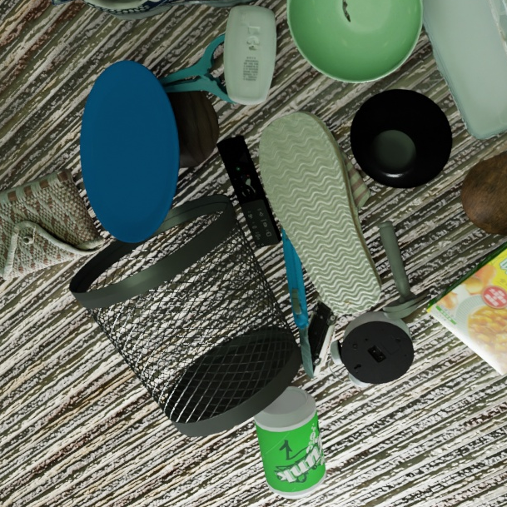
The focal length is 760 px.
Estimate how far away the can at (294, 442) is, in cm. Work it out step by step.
Opposite edges: (285, 389), (303, 497)
True size across the view ≈ 15.3 cm
Apparent size = √((303 - 285)² + (497 - 389)²) = 109 px
Depth = focal length · true size / apparent size = 760 · 15.3 / 109 = 106.7 cm
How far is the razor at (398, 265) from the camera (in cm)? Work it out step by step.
Opposite edges: (391, 222), (395, 318)
True size across the view ≈ 11.9 cm
Apparent size = √((395 - 391)² + (318 - 222)²) = 96 px
Depth = focal length · true size / apparent size = 760 · 11.9 / 96 = 94.2 cm
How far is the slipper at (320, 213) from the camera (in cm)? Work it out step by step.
Opposite edges: (287, 114), (355, 316)
True size across the view ≈ 26.4 cm
Apparent size = √((355 - 287)² + (316 - 114)²) = 213 px
Depth = focal length · true size / apparent size = 760 · 26.4 / 213 = 94.2 cm
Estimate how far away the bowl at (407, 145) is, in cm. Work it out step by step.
Opposite edges: (350, 139), (452, 139)
True size across the view ≈ 12.0 cm
Apparent size = 452 - 350 = 102 px
Depth = focal length · true size / apparent size = 760 · 12.0 / 102 = 89.4 cm
